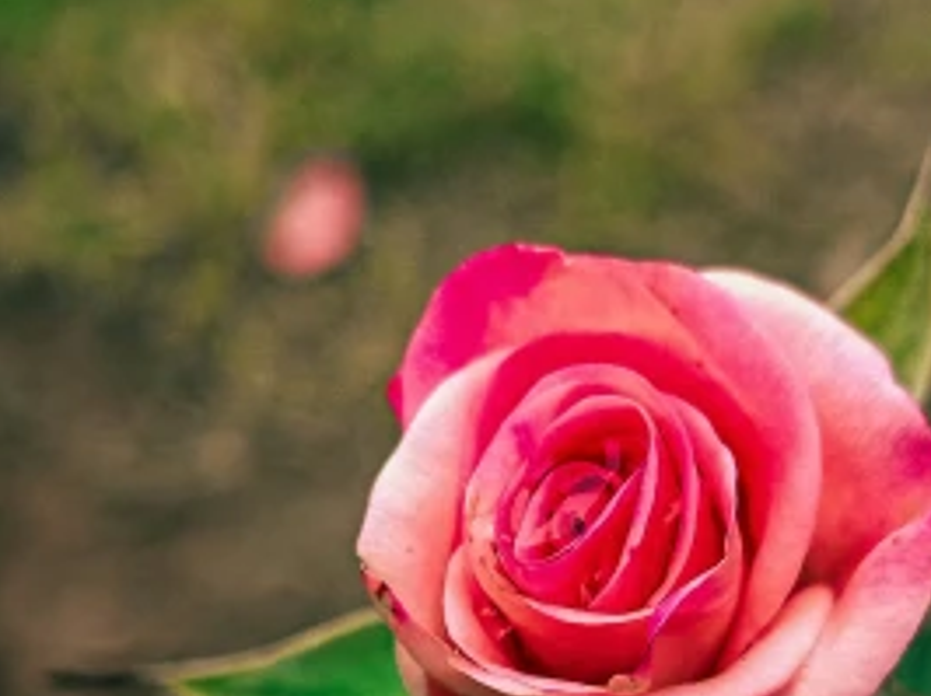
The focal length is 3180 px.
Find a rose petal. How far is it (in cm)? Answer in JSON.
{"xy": [628, 337], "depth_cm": 34.2}
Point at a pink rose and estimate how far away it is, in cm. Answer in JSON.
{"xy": [645, 533], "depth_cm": 33.1}
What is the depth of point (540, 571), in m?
0.333
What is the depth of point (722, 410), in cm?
34.1
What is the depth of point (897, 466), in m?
0.338
